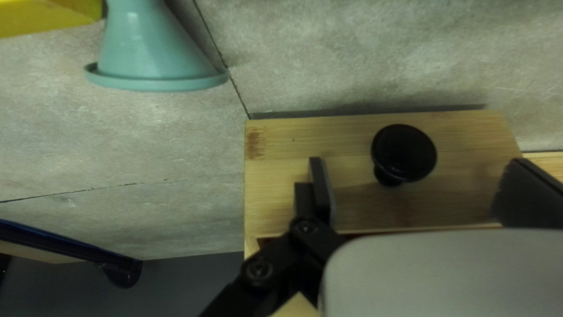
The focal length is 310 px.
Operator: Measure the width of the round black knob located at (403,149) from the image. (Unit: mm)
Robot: Approximately 32 mm.
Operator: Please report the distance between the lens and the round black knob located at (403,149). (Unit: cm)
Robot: It's about 15.7 cm away.
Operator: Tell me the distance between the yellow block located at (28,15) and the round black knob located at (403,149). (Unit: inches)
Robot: Straight line: 6.1 in.
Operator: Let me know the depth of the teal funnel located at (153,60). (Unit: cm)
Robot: The depth is 10.6 cm.
